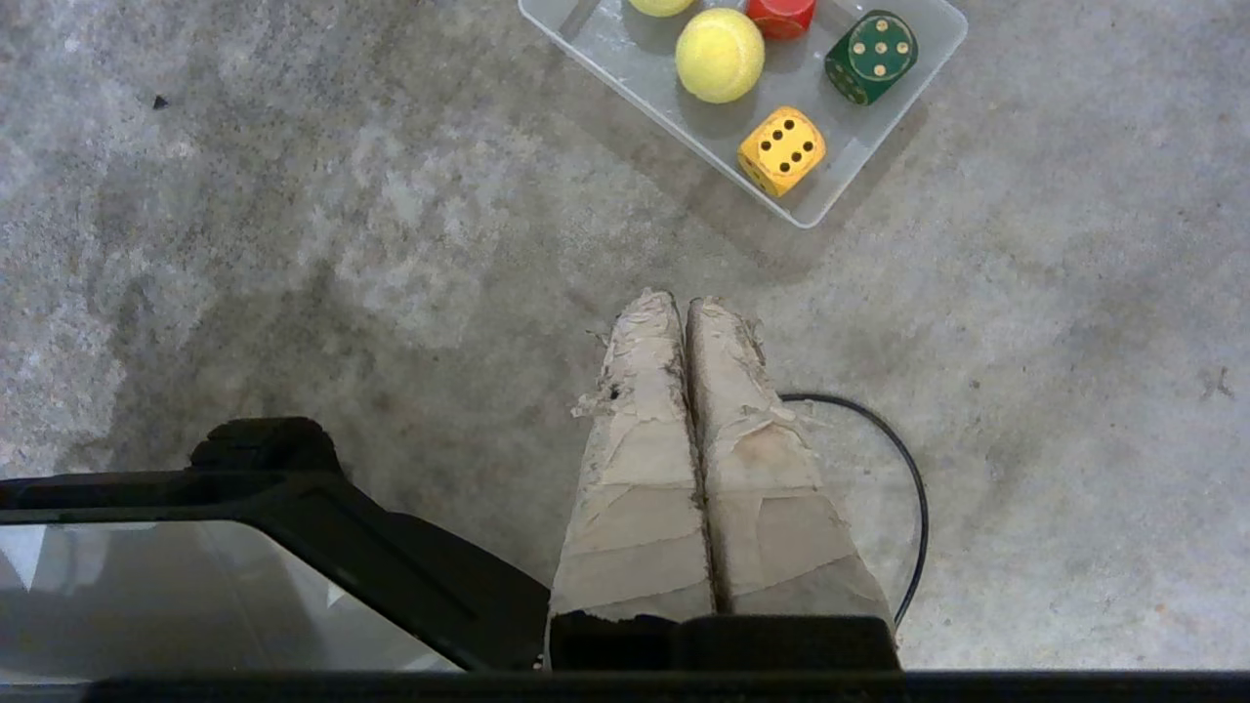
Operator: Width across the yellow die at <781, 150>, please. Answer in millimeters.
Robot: Around 57 millimeters, I'd say.
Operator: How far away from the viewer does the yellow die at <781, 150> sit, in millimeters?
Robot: The yellow die at <781, 150> sits about 459 millimeters away.
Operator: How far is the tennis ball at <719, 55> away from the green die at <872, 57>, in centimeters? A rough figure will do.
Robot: Just about 11 centimeters.
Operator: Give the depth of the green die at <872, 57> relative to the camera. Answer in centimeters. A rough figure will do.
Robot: Looks like 45 centimeters.
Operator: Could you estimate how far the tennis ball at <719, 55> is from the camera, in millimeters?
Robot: It's 448 millimeters away.
